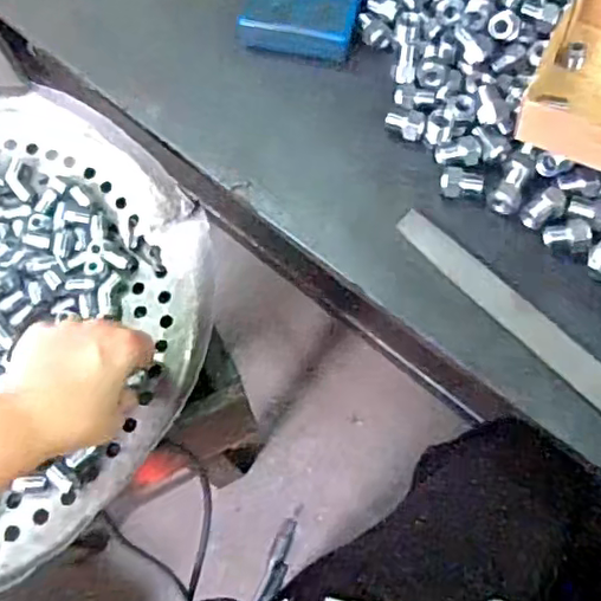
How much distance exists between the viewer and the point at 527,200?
0.477m

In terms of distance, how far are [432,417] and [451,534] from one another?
46.6 cm

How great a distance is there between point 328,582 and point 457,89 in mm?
383

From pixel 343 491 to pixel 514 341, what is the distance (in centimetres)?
59.9

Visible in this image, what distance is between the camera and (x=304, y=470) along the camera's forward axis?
103.3cm

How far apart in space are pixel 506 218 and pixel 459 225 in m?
0.033

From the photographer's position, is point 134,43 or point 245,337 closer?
point 134,43

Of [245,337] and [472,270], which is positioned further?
[245,337]

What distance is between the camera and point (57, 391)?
15.99 inches

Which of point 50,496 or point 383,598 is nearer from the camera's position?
point 50,496

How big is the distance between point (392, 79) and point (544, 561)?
393 millimetres

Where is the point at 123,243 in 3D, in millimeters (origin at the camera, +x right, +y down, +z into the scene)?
(-139, -47, 554)

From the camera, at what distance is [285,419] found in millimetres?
1068

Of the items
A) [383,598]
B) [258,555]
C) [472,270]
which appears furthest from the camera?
[258,555]

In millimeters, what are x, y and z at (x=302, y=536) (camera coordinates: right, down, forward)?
(4, 319, 995)

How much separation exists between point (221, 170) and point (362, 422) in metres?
0.611

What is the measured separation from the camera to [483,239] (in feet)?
1.592

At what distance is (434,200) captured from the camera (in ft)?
1.605

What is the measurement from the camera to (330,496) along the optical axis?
3.330ft

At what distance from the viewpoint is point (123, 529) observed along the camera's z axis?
3.302ft

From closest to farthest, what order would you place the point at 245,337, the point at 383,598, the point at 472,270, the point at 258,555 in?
the point at 472,270 < the point at 383,598 < the point at 258,555 < the point at 245,337

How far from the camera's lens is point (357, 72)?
53.2 cm

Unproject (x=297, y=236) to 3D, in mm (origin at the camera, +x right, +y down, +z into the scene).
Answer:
(-2, -48, 504)
